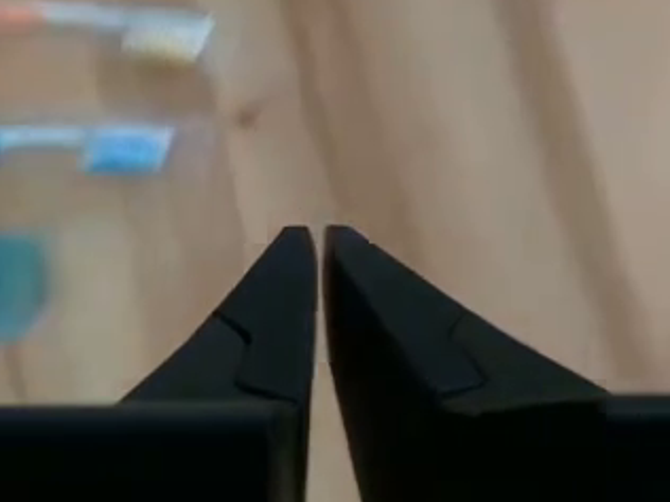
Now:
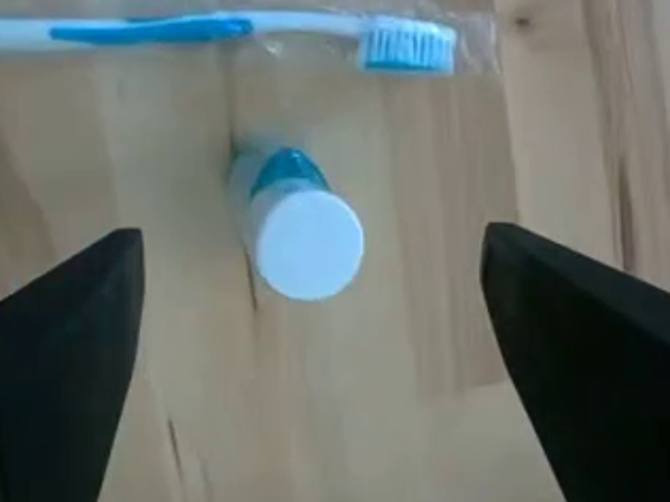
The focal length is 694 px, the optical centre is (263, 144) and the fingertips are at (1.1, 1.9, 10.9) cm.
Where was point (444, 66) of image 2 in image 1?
[153, 165]
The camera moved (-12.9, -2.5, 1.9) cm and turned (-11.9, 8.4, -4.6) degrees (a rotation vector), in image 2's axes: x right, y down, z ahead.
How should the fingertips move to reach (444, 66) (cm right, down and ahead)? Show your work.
Match in image 1: (153, 165)
Lens distortion: small
Without the rotation = (153, 165) rotated by (11.9, -8.4, 4.6) degrees = (47, 4)
Parallax in x = 47 - 444 = -397 px
Pixels from centre = 47 - 263 = -216 px
Depth = (focal length · move right - pixels from centre · move ahead) / parallax = (694 · (-12.9) - (-216) · 1.9) / (-397) = (-8952.6 - (-410.4)) / (-397) = -8542.2 / (-397) = 21.5 cm
Right of the camera = (x - centre x) · depth / focal length = (444 - 263) · 21.5 / 694 = 5.6 cm
Down from the camera = (y - centre y) · depth / focal length = (66 - 144) · 21.5 / 694 = -2.4 cm
Offset = (right, down, depth) - fingertips = (5.6, -2.4, 21.5) - (1.1, 1.9, 10.9) = (4.5, -4.3, 10.6) cm
Between the fingers? no
